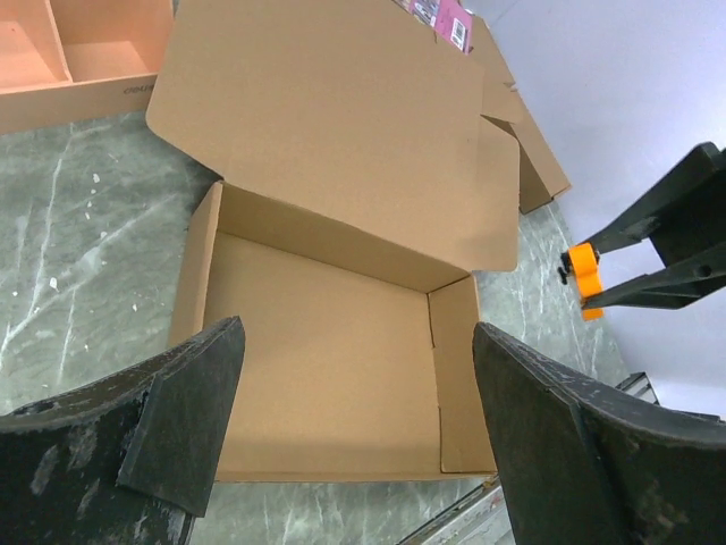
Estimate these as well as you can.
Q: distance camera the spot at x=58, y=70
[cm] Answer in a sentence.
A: In camera coordinates, the spot at x=58, y=70 has a depth of 28.5 centimetres.
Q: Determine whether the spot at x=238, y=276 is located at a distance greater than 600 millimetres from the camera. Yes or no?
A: no
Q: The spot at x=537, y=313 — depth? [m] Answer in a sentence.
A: Relative to the camera, the spot at x=537, y=313 sits at a depth of 0.598 metres.
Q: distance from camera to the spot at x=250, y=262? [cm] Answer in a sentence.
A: Measured from the camera, the spot at x=250, y=262 is 36.1 centimetres away.
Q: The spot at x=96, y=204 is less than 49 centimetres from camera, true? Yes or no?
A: yes
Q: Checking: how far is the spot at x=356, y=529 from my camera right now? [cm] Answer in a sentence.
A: The spot at x=356, y=529 is at a depth of 33.9 centimetres.
